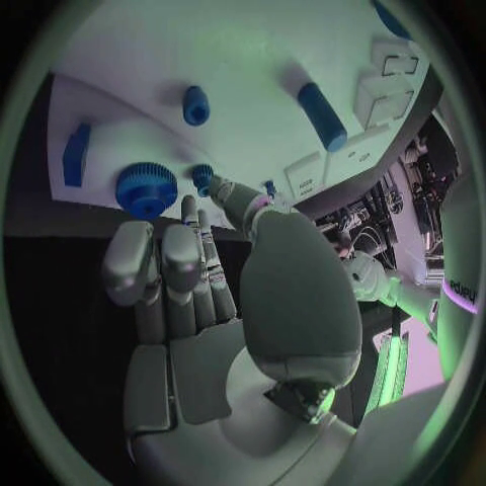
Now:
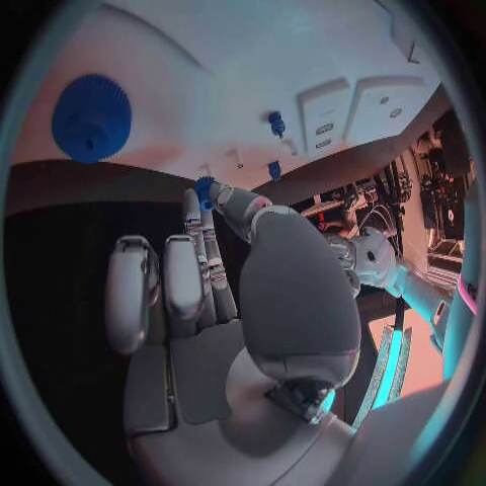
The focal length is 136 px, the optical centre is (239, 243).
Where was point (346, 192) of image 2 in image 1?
[340, 214]
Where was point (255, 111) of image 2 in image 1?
[255, 183]
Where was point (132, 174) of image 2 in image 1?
[162, 222]
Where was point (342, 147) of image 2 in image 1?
[324, 188]
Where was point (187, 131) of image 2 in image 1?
[209, 197]
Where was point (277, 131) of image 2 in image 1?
[271, 194]
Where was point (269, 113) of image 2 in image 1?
[265, 182]
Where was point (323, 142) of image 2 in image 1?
[306, 190]
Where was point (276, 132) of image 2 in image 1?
[270, 194]
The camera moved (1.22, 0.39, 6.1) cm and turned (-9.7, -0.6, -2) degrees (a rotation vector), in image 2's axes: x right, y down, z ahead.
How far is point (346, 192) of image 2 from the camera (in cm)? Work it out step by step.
Same point in image 1: (340, 214)
Lens distortion: too large to triangulate
Estimated depth ≈ 110.3 cm
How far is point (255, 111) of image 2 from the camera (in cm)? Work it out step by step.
Same point in image 1: (255, 183)
Lens distortion: too large to triangulate
Estimated depth ≈ 10.4 cm
